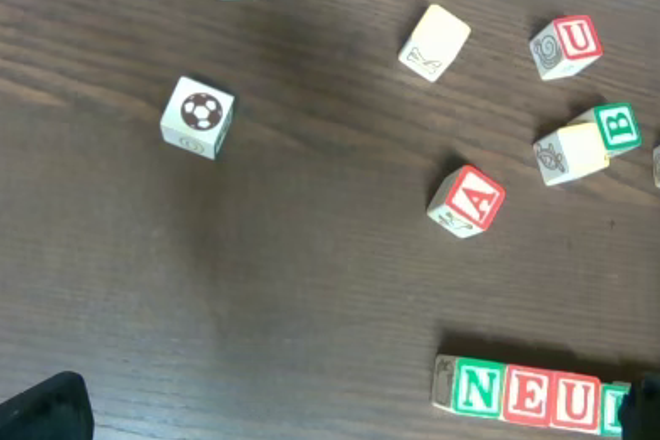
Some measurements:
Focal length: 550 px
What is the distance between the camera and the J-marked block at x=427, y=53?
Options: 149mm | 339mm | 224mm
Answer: 339mm
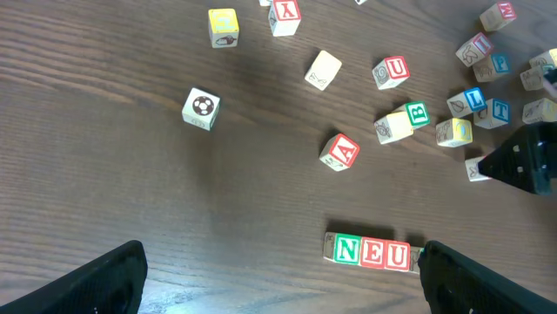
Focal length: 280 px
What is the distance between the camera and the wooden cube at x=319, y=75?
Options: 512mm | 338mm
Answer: 338mm
